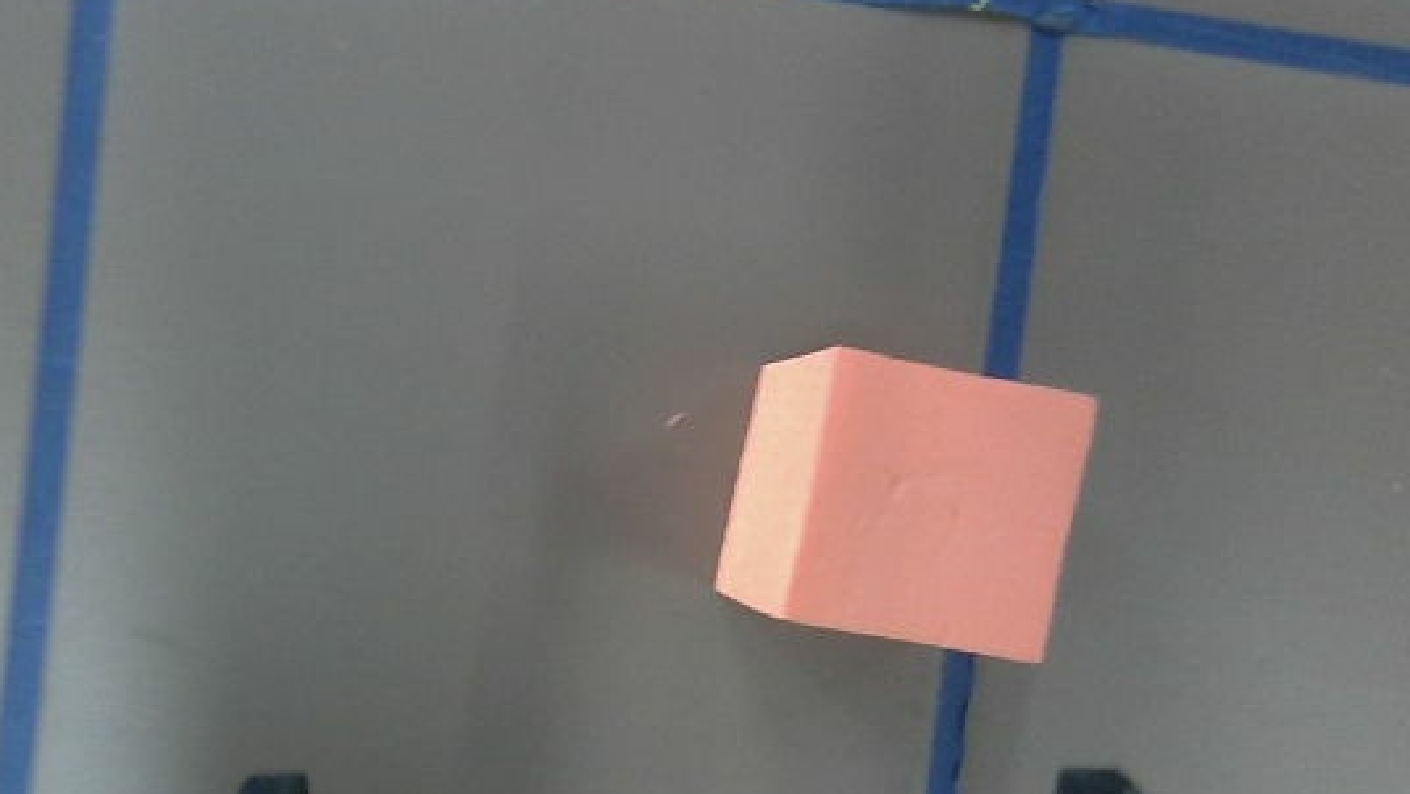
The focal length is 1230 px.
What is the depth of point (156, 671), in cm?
30.9
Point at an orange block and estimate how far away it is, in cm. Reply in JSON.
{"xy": [903, 500], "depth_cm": 26.5}
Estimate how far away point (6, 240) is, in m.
0.300
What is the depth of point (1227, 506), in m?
0.339
